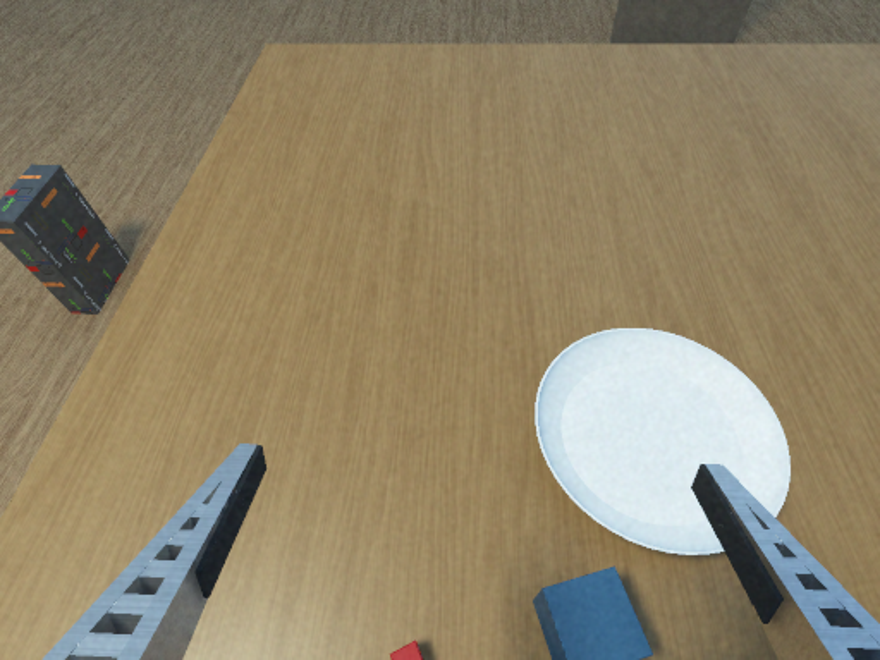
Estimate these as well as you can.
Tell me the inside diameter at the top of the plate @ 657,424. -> Approximately 17 cm
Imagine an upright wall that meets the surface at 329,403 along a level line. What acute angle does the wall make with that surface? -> Approximately 90°
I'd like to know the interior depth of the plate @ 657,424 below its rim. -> Approximately 2 cm
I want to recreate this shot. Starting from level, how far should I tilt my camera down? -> Approximately 53°
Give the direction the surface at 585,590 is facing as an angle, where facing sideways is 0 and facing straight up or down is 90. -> Approximately 90°
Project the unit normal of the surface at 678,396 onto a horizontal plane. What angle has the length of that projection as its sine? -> Approximately 0°
